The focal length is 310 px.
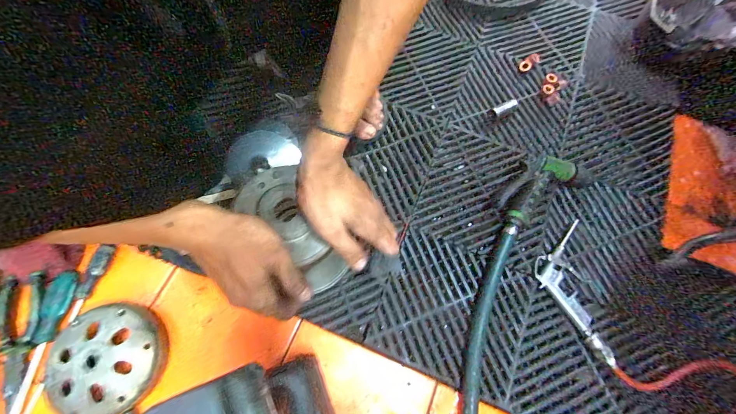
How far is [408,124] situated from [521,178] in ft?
0.685

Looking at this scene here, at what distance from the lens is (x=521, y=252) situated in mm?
481

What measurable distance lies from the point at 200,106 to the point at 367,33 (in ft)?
0.699

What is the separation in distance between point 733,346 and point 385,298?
53.4 centimetres

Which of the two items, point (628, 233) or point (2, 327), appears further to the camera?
point (628, 233)

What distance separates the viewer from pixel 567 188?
0.522m

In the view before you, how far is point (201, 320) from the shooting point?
16.84 inches

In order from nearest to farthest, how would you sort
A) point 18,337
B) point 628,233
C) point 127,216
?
point 127,216 < point 18,337 < point 628,233

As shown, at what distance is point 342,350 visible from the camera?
1.386 feet

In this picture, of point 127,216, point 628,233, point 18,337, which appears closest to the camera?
point 127,216

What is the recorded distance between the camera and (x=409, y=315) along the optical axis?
0.445 meters

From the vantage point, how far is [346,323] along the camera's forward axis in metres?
0.431

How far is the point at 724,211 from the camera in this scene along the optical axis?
0.535 metres

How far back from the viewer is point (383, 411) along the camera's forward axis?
0.399m

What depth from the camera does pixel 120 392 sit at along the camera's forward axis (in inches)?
14.40

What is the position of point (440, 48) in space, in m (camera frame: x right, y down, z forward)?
(0.150, -0.326, 0.636)

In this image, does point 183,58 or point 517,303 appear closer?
point 183,58

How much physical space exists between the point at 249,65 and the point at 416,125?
30.3 cm

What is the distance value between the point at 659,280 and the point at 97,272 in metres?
0.831

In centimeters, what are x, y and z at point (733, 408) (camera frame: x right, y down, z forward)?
(44.5, 24.5, 37.7)

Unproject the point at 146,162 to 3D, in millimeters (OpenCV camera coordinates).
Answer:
(-236, -47, 329)

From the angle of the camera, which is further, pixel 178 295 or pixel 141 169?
pixel 178 295

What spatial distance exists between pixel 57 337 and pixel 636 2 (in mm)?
1165
